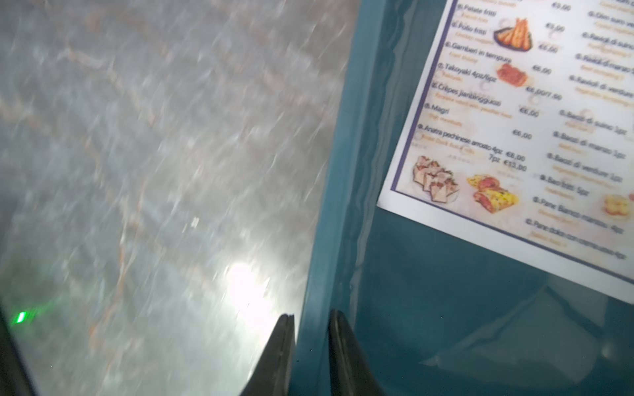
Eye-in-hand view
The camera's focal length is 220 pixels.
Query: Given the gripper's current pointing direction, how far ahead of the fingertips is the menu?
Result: 0.053 meters
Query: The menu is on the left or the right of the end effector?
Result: Right
